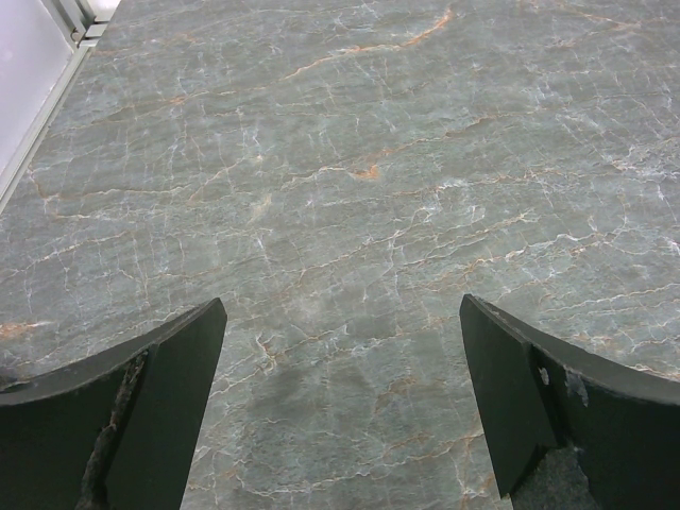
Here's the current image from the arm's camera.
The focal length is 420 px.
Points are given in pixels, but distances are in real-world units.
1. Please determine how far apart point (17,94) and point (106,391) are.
45.9 cm
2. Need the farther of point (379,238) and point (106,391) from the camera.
Point (379,238)
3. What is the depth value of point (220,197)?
28.7 cm
